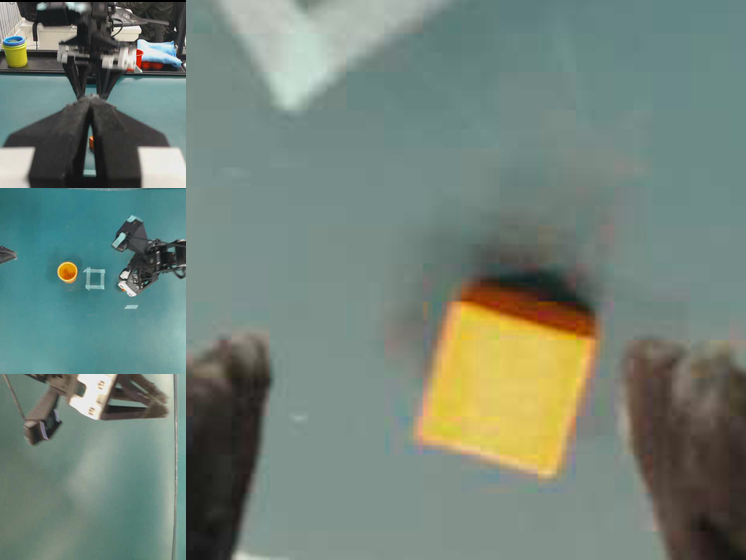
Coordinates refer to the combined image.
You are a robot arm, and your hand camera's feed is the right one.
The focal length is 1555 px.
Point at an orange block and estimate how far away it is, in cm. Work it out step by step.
Pixel: (510, 379)
Edge pixels: (487, 456), (530, 297)
Size in pixels = sqrt((530 - 487)**2 + (456 - 297)**2) = 165 px
Physical size ~ 3.1 cm
Depth = focal length * physical size / size in pixels = 1555 * 3.1 / 165 = 29.2 cm
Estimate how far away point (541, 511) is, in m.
0.31
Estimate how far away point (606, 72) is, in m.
0.29
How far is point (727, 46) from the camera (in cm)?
28.4
